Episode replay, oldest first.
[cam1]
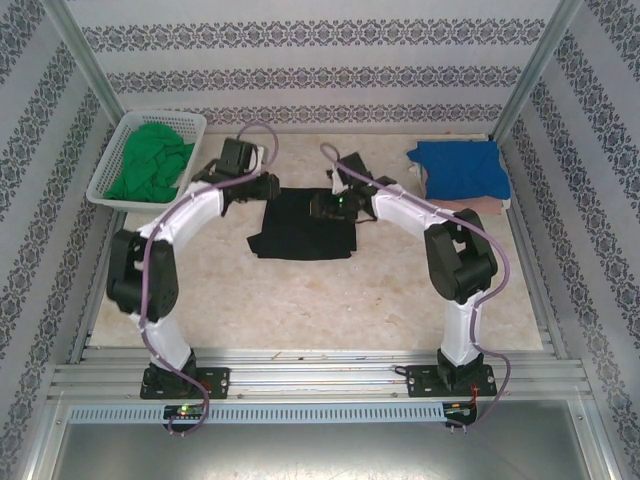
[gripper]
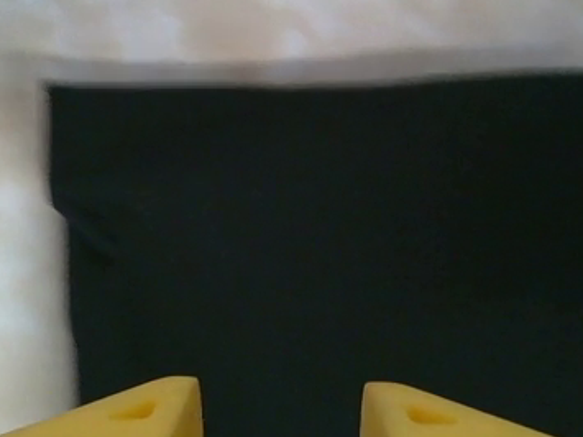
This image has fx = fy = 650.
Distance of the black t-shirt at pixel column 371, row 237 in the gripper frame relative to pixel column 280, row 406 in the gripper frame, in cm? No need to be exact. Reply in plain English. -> 7 cm or so.
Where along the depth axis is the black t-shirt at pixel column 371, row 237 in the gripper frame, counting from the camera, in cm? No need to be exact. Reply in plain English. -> Looks like 25 cm.
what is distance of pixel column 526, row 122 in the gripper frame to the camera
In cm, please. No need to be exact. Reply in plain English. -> Estimated at 28 cm.
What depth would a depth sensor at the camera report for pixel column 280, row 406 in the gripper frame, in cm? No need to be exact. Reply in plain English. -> It's 23 cm away.
